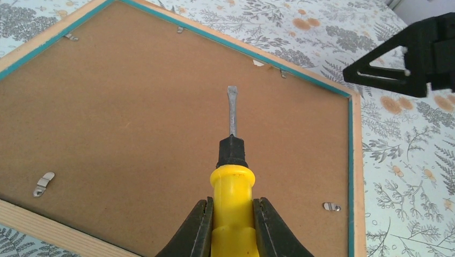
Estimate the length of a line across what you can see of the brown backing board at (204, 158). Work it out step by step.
True size ≈ 41.5 cm
Edges: (6, 78), (347, 216)
Size in pixels = √((347 − 6)² + (216 − 78)²) = 368 px
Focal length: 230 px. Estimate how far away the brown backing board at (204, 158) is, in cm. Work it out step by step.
Depth = focal length × true size / size in pixels = 230 × 41.5 / 368 = 25.9 cm
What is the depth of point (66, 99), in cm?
26.3
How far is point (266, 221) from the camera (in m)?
0.071
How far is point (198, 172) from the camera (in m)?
0.254
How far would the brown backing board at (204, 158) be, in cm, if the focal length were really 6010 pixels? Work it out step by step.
Depth = focal length × true size / size in pixels = 6010 × 41.5 / 368 = 677.8 cm
